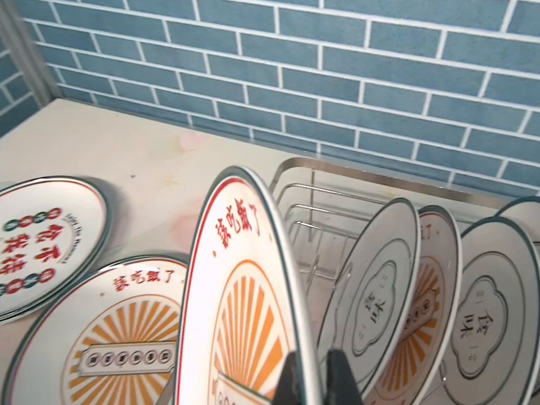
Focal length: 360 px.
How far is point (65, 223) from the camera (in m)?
0.48
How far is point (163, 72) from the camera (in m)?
0.62
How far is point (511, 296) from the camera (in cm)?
27.5
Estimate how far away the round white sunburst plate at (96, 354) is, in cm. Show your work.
True size ≈ 15.3 cm
Opposite edges: (31, 329), (160, 393)
Size in the image = sqrt((160 - 31)^2 + (393 - 329)^2) = 144 px
Distance from the camera = focal length * true size / size in the image = 360 * 15.3 / 144 = 38.2 cm
